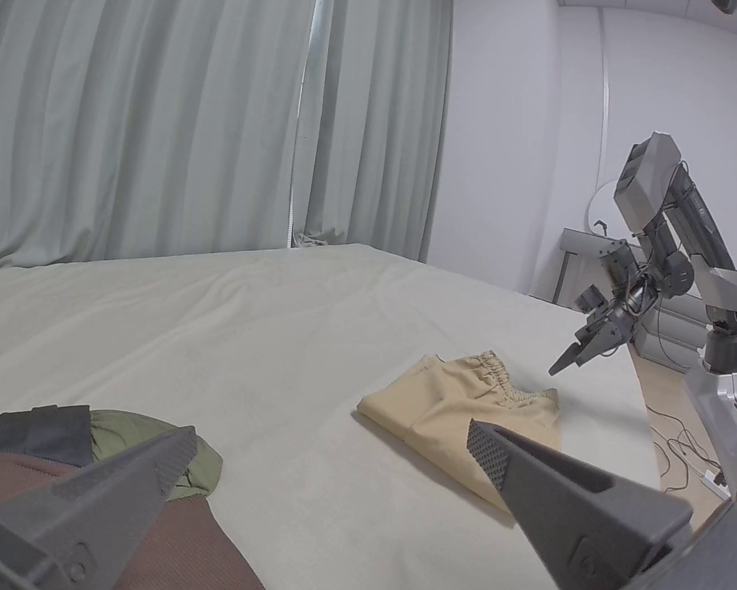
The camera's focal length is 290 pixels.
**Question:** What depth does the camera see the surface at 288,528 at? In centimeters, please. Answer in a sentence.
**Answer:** From the viewpoint of this photo, the surface at 288,528 is 21.3 cm away.

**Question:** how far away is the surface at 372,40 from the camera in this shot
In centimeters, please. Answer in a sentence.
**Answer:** Seen from the camera, the surface at 372,40 lies at a depth of 131.7 cm.

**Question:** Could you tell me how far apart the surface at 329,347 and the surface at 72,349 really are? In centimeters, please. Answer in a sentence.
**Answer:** Measured point to point, the surface at 329,347 and the surface at 72,349 are 45.8 cm apart.

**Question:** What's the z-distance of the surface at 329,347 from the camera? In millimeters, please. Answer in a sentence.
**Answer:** The surface at 329,347 lies at roughly 539 mm from the camera.

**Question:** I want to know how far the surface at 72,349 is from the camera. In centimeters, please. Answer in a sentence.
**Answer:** The estimated depth of the surface at 72,349 from the camera is 32.2 cm.

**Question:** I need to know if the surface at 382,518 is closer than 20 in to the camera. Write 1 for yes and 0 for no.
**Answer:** 1

